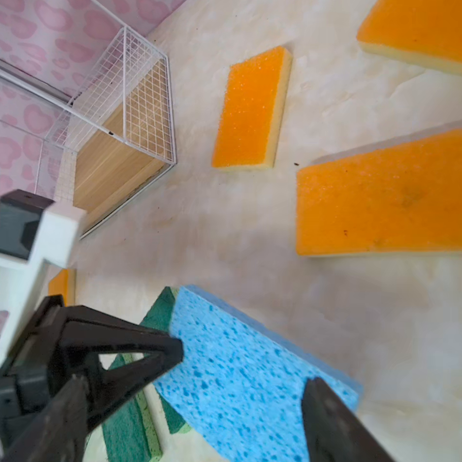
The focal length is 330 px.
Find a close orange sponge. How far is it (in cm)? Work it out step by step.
Location: (258, 79)
Opposite edges: (241, 168), (263, 53)
Size in the image = √((263 - 241)² + (168 - 53)²) = 117 px
Actual size ≈ 11.6 cm
Depth = focal length × actual size / size in the image = 330 × 11.6 / 117 = 32.7 cm
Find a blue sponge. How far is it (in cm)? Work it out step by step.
Location: (235, 388)
Opposite edges: (215, 449), (281, 338)
Size in the image = √((281 - 215)² + (449 - 338)²) = 129 px
Actual size ≈ 7.8 cm
Depth = focal length × actual size / size in the image = 330 × 7.8 / 129 = 20.0 cm
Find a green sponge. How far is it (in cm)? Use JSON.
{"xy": [132, 443], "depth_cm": 34.2}
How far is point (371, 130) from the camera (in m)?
0.255
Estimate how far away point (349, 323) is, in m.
0.234
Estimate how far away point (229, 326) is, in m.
0.201
